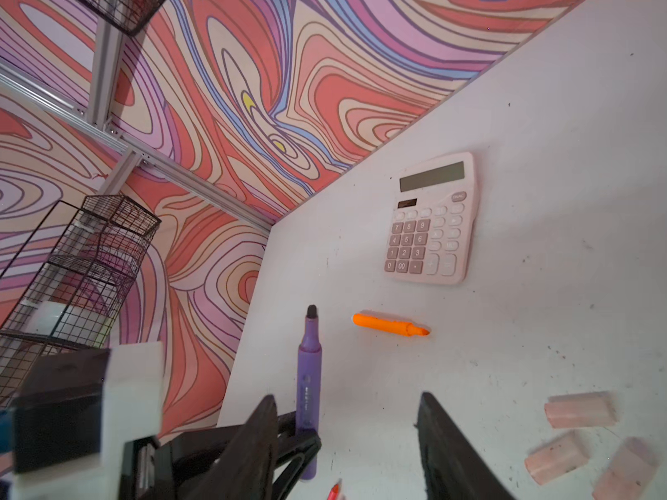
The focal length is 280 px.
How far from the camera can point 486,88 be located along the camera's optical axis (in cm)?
39.4

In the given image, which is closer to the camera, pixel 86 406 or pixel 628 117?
pixel 86 406

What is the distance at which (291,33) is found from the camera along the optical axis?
46.0 centimetres

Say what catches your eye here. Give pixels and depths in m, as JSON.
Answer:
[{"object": "purple pen", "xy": [309, 368], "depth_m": 0.171}]

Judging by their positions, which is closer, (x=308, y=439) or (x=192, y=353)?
(x=308, y=439)

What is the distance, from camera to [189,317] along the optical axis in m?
0.689

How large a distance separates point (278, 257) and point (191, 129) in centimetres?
33.9

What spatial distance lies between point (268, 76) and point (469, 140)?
37.7cm

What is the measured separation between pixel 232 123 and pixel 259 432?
659 mm

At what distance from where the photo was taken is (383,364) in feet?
1.112

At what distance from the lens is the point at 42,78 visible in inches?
23.65

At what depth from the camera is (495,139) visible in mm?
345

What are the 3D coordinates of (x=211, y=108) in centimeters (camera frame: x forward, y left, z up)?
(60.2, 25.9, 28.2)

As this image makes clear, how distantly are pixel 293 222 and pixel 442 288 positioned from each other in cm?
48.5

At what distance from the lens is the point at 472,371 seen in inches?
10.20

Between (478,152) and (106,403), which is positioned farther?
(478,152)

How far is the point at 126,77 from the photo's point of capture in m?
0.574

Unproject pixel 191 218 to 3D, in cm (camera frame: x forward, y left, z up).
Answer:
(75.8, 37.5, 7.7)
